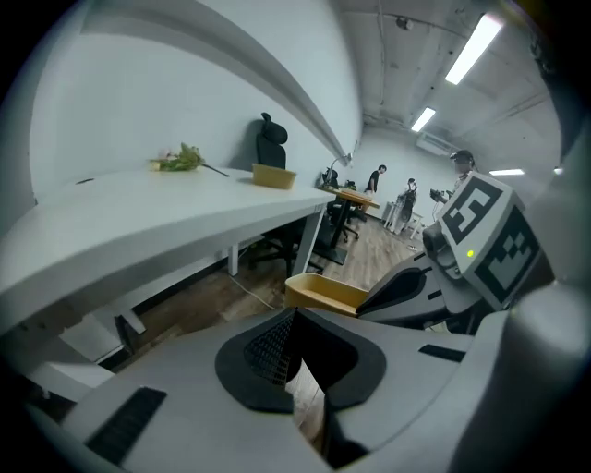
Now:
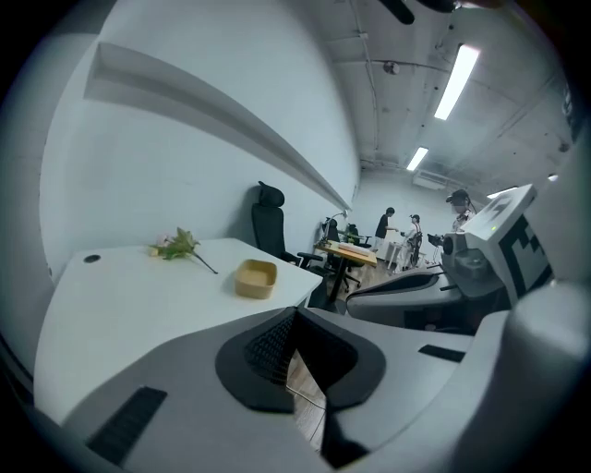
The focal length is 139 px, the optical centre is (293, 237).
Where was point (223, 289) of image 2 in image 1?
[236, 183]
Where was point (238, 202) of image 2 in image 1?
[241, 135]
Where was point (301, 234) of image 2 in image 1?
[302, 181]
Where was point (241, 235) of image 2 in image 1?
[244, 166]
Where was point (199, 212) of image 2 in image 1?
[201, 141]
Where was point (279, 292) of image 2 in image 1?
[299, 191]
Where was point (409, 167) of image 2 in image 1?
[414, 128]
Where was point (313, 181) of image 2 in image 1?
[315, 127]
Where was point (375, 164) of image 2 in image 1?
[379, 121]
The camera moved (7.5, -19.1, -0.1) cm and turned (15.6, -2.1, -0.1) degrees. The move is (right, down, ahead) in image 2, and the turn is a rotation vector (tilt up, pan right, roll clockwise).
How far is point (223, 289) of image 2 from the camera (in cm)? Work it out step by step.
Match in image 1: (236, 183)
Lens distortion: too large to triangulate
Depth by eye ≈ 35.0 cm
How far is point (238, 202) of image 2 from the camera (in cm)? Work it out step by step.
Match in image 1: (241, 135)
Lens distortion: too large to triangulate
Depth by eye ≈ 90.2 cm
